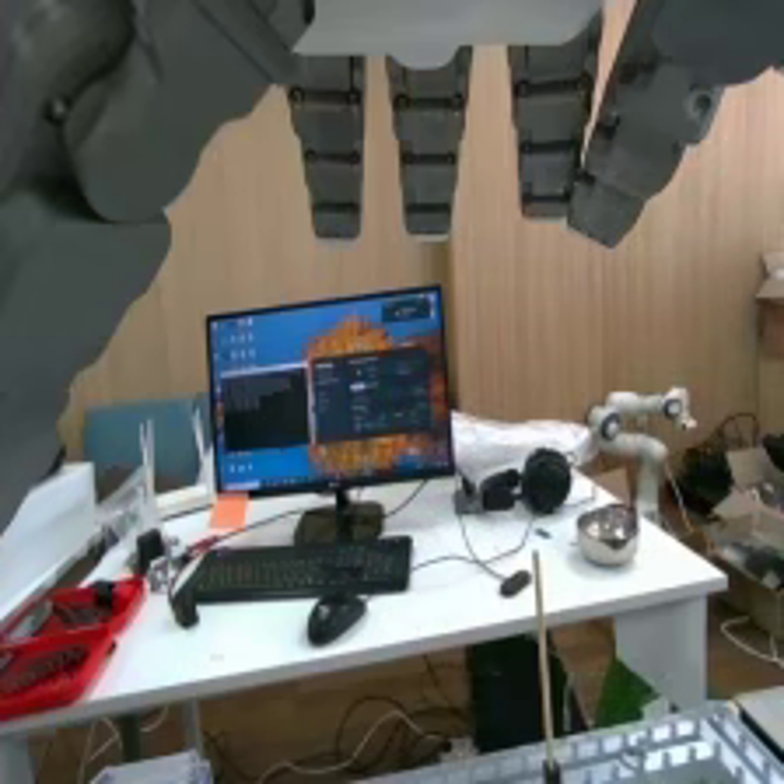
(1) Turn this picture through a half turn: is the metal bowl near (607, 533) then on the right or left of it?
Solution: left
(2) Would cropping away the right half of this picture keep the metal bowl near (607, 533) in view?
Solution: no
